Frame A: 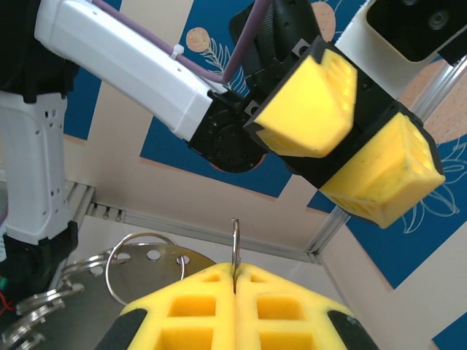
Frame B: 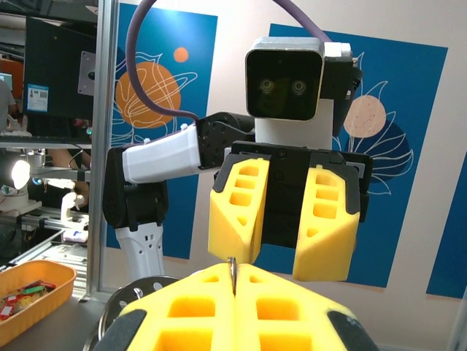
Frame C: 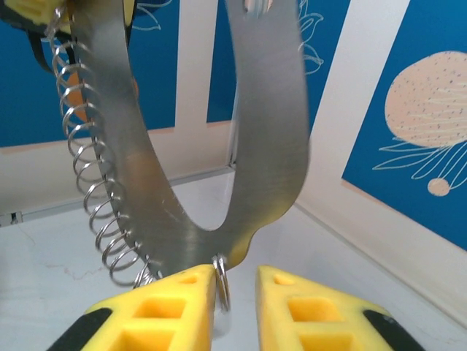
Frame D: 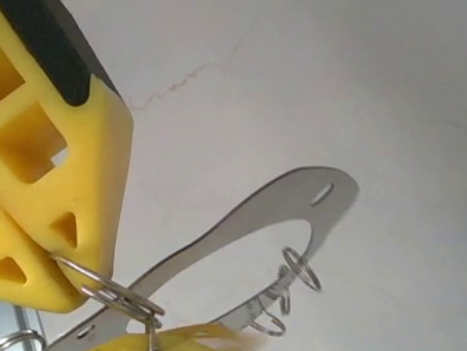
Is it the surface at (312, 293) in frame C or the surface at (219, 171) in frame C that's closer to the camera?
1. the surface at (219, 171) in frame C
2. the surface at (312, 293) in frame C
2
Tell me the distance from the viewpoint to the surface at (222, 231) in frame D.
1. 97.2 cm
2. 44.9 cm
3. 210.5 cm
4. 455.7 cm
2
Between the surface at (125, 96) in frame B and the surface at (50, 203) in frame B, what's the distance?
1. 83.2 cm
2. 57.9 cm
1
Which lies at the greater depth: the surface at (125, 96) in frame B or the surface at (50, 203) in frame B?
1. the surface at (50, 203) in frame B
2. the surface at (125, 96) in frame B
1
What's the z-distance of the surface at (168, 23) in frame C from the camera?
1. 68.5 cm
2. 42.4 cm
1
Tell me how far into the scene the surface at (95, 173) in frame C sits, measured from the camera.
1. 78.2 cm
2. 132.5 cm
1
